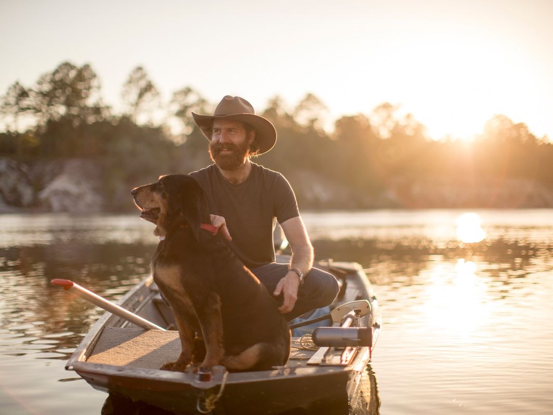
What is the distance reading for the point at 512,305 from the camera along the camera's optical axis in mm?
13085

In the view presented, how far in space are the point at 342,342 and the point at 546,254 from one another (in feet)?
69.4

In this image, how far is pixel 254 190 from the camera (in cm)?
599

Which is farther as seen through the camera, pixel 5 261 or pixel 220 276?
pixel 5 261

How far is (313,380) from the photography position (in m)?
4.91

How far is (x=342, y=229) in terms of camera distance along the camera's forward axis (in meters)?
43.4

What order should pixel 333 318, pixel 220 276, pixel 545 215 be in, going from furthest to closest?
pixel 545 215 → pixel 333 318 → pixel 220 276

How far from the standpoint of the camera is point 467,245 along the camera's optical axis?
3034 centimetres

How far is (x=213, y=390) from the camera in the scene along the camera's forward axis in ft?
15.2

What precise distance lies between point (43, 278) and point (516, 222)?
46673 millimetres

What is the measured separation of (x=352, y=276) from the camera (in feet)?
38.2

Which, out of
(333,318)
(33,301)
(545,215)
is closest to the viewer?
(333,318)

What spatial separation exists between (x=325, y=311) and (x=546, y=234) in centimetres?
3016

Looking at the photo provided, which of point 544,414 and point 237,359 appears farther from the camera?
point 544,414

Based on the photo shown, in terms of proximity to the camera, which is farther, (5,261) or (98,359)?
(5,261)

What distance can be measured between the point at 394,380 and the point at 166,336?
2.92m

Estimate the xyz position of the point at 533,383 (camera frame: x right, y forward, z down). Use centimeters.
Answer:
(308, 754, 210)

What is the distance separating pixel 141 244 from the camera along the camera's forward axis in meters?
30.3

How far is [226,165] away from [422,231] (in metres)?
37.5

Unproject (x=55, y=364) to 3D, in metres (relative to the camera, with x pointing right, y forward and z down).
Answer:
(-3.03, 8.56, 2.14)

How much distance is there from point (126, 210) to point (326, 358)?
76880 millimetres

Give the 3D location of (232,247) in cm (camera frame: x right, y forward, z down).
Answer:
(-42, 601, 38)

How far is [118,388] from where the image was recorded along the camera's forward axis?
5.24m
